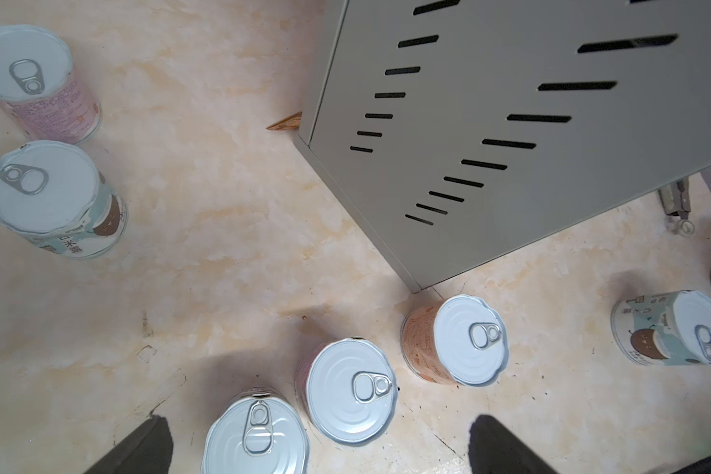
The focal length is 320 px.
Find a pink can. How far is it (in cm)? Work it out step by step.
Position in the image: (29, 79)
Edges: (6, 113), (70, 52)
Apparent size = sqrt((70 - 6)^2 + (113 - 52)^2) = 88 px
True size: about 7.1 cm
Depth = focal length * true size / apparent size = 320 * 7.1 / 88 = 25.8 cm
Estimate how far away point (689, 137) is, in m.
0.12
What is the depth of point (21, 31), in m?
0.27
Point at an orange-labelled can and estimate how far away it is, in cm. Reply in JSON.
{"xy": [462, 340], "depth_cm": 27.7}
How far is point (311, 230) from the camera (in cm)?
34.3
